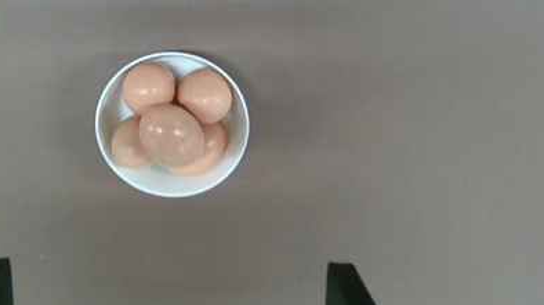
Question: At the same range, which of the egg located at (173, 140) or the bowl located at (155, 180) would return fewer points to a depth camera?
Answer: The egg

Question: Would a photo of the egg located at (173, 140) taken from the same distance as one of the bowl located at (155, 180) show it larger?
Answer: No

